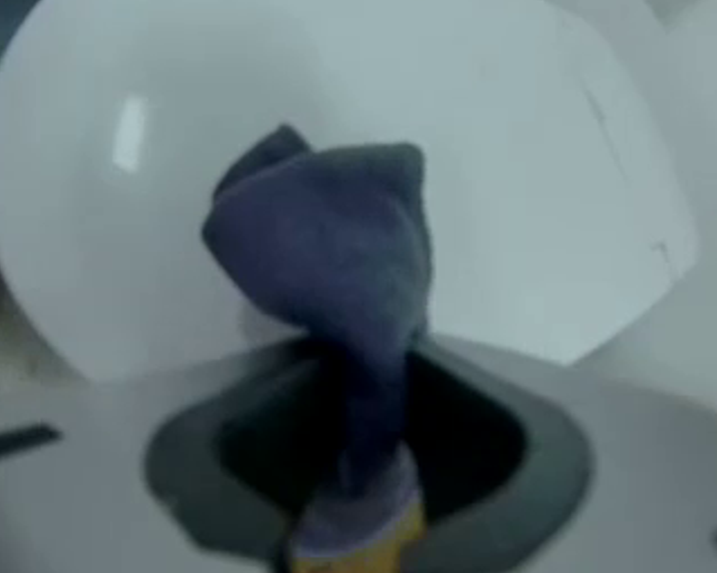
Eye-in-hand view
From the camera's point of view, is the lid at column 320, row 55 more than 270 mm away?

No

Find the depth of point column 441, row 91. Use millimetres.

204 mm

i need the depth for the cloth at column 331, row 246
Use millimetres.

106 mm

Which is nearest the camera out of point column 261, row 10 and point column 563, row 268?

Point column 261, row 10

Which one is more distant from the lens: point column 284, row 104 or point column 455, row 41?

Point column 455, row 41

Which has the lower depth value, point column 214, row 279 or point column 639, row 30?

Point column 214, row 279

